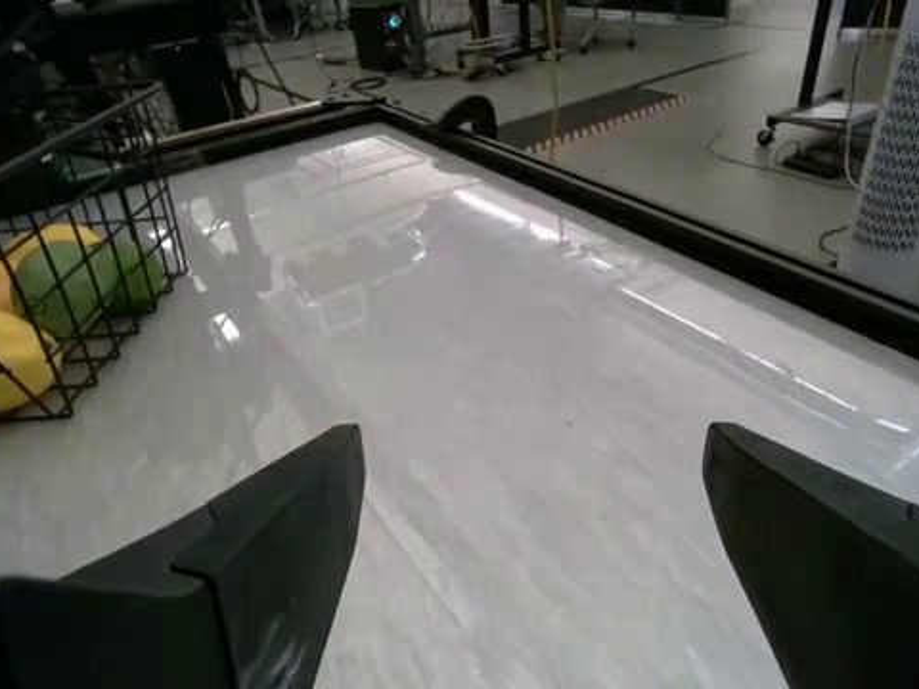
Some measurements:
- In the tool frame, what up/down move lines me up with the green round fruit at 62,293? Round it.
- Move the gripper 3 centimeters down.
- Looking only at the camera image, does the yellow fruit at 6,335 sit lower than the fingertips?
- No.
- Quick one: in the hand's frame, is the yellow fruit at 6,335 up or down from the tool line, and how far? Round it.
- The gripper should go 5 centimeters down.
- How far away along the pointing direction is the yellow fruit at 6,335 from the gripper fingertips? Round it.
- 20 centimeters.
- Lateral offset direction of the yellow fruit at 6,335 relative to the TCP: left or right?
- Left, judging by the image.
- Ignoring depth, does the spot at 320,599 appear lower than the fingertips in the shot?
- Yes.
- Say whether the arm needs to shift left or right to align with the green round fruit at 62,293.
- Looks like left.
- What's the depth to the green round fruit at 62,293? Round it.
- I'd estimate 34 centimeters.
